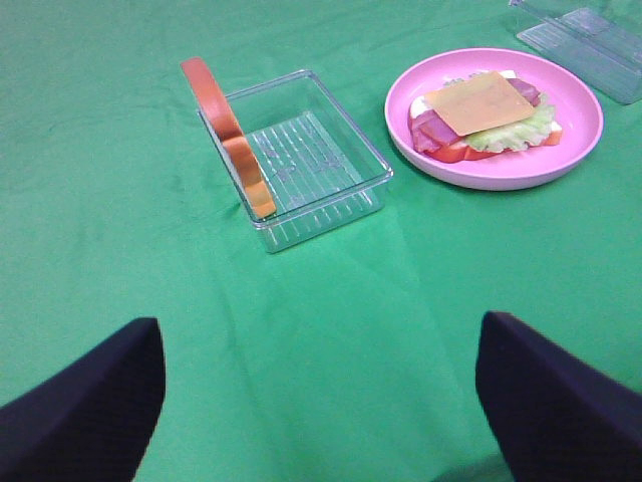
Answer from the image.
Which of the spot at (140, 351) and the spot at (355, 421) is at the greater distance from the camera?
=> Farther: the spot at (355, 421)
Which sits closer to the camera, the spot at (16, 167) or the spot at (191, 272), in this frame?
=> The spot at (191, 272) is closest.
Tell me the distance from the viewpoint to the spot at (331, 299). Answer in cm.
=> Somewhere near 41.1 cm.
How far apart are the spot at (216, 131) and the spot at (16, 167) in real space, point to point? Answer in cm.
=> Close to 30.4 cm.
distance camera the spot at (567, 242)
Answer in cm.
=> I'd say 42.8 cm.
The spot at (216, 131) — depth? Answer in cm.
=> About 39.0 cm from the camera.
